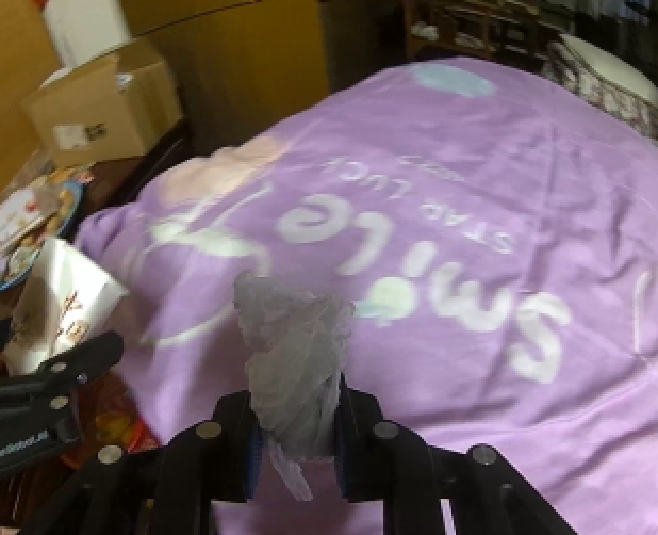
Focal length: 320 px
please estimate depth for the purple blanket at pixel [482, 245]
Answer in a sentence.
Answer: The range from the camera to the purple blanket at pixel [482, 245] is 0.238m.
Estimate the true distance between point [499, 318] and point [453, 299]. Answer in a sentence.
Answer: Measured in 3D, the distance from point [499, 318] to point [453, 299] is 0.036m.
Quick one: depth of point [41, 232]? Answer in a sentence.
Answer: The picture puts point [41, 232] at a depth of 0.468m.
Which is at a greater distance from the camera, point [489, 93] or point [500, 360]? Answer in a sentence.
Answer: For point [489, 93] versus point [500, 360], the deeper object is point [489, 93].
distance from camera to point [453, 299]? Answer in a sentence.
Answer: Point [453, 299] lies at roughly 0.212m from the camera.
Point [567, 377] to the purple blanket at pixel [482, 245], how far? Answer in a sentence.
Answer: Measured in 3D, the distance from point [567, 377] to the purple blanket at pixel [482, 245] is 0.122m.
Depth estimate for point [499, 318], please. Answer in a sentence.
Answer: The camera is separated from point [499, 318] by 0.199m.
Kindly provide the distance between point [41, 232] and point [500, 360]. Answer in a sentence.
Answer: The 3D distance between point [41, 232] and point [500, 360] comes to 0.764m.
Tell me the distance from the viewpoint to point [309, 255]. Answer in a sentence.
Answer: Looking through the camera, point [309, 255] is about 0.239m away.
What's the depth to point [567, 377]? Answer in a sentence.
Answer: The depth of point [567, 377] is 0.165m.
